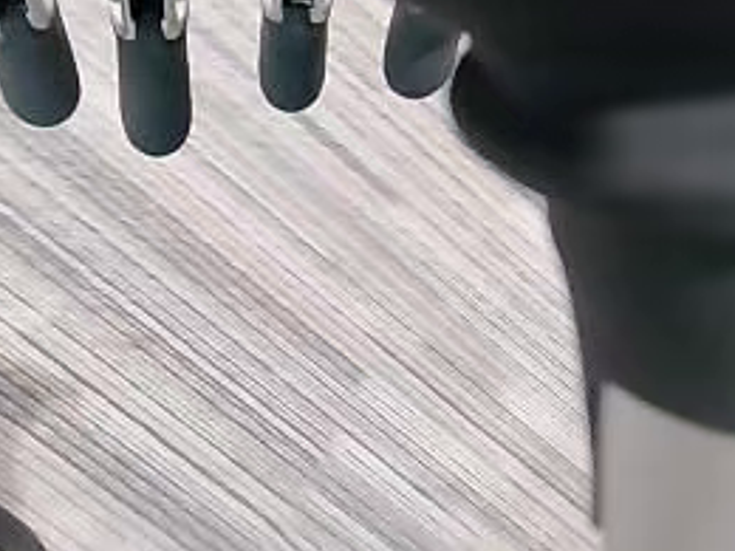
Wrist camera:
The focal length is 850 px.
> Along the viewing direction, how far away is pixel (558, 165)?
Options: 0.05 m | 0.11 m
0.05 m
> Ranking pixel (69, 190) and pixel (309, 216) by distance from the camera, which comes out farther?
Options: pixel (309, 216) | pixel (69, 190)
pixel (309, 216)
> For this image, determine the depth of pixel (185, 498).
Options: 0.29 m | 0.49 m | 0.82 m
0.49 m
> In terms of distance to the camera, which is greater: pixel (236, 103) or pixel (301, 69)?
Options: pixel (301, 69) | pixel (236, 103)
pixel (236, 103)
